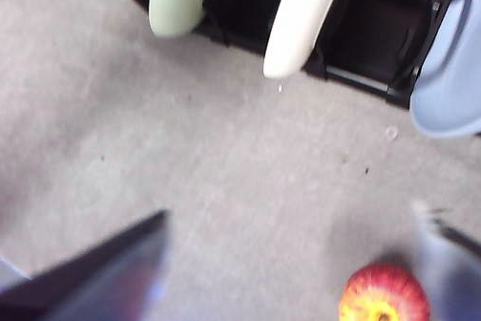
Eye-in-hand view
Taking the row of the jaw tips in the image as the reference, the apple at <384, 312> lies below it.
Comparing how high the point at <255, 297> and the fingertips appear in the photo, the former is lower.
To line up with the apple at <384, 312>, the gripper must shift right.
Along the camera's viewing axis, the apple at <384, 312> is 60 mm out.
